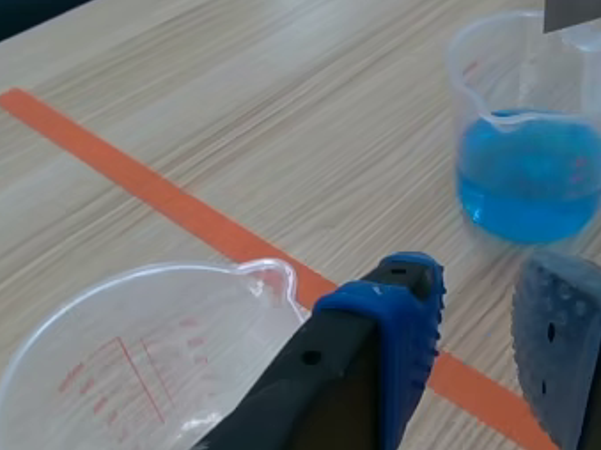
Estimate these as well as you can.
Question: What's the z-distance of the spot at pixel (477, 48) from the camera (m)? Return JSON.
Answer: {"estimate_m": 0.341}

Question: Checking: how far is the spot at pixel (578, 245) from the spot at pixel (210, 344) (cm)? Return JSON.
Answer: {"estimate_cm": 20.3}

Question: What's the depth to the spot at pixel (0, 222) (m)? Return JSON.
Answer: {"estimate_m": 0.404}

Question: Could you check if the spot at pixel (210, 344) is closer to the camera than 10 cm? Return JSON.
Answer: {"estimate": false}

